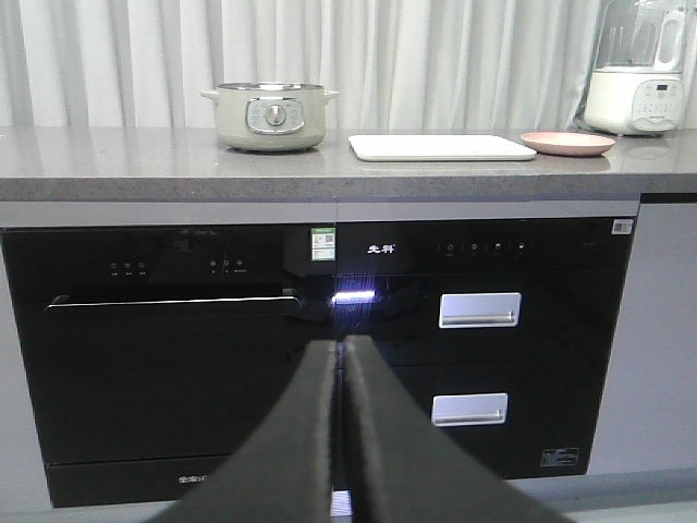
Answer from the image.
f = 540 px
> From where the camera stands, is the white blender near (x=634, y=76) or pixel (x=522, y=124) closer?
white blender near (x=634, y=76)
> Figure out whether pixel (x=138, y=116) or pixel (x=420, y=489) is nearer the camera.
pixel (x=420, y=489)
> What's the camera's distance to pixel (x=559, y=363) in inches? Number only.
45.3
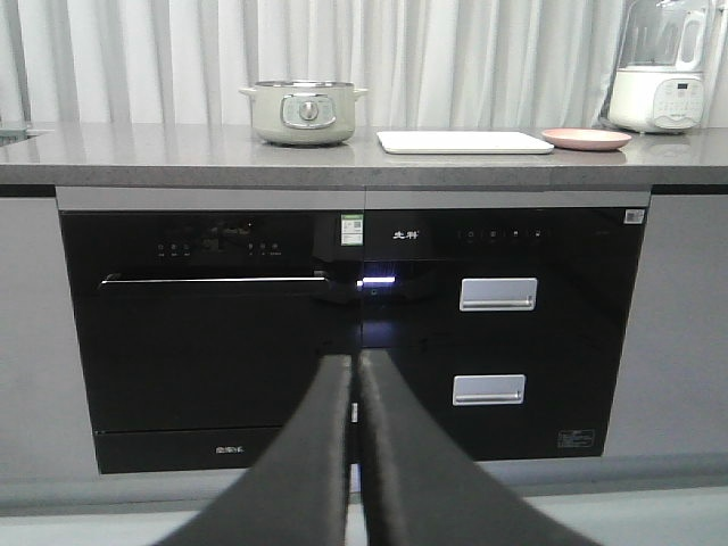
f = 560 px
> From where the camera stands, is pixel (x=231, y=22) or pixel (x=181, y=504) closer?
pixel (x=181, y=504)
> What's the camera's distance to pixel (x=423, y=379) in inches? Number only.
50.0
